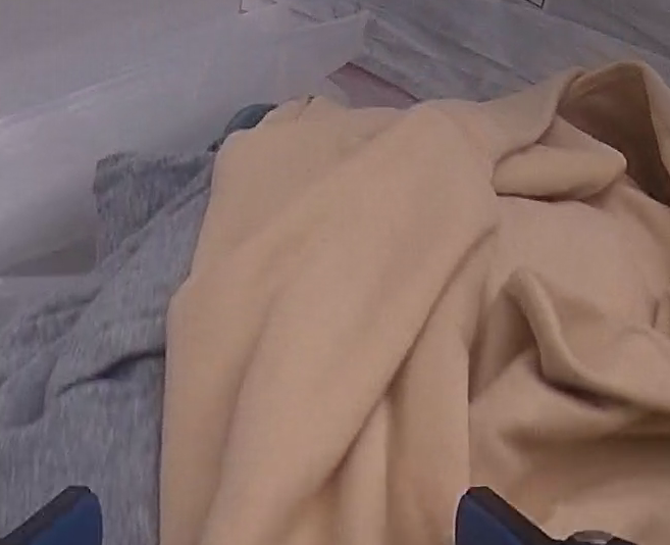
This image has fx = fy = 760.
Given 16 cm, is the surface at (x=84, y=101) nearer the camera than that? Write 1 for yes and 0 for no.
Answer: 0
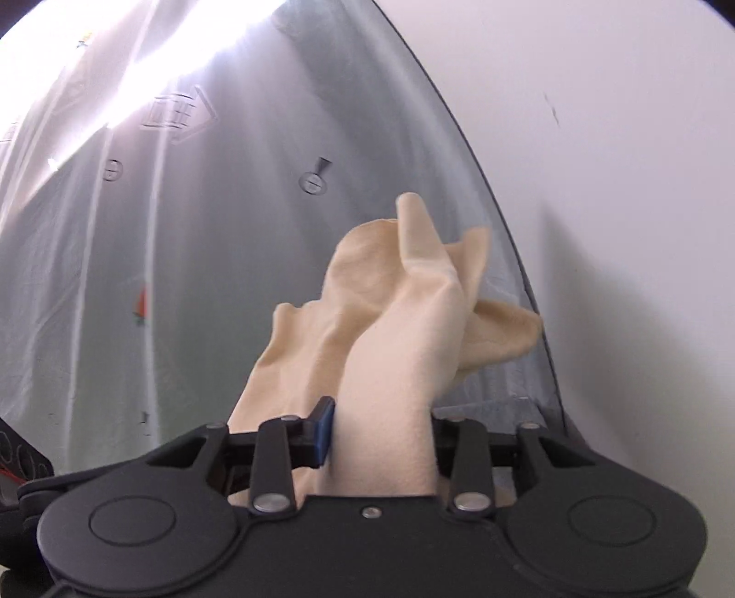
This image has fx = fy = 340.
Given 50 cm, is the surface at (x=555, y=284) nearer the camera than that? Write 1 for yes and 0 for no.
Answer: 1
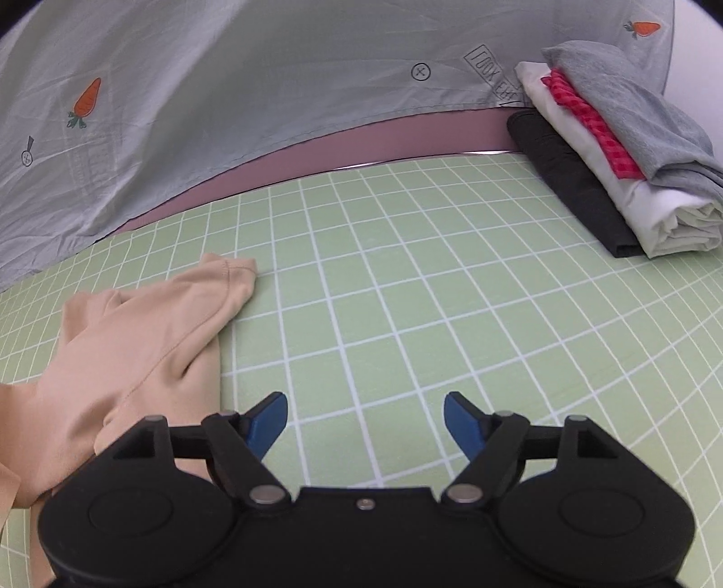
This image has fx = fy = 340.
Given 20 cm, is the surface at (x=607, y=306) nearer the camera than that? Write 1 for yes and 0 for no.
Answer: 0
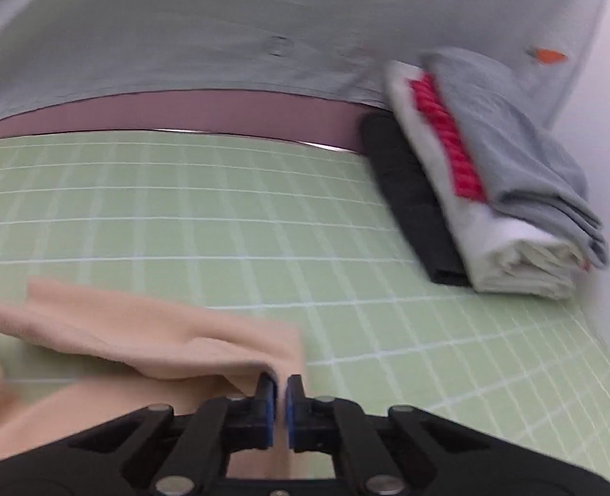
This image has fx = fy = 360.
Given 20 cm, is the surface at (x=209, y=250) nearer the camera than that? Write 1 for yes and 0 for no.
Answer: 0
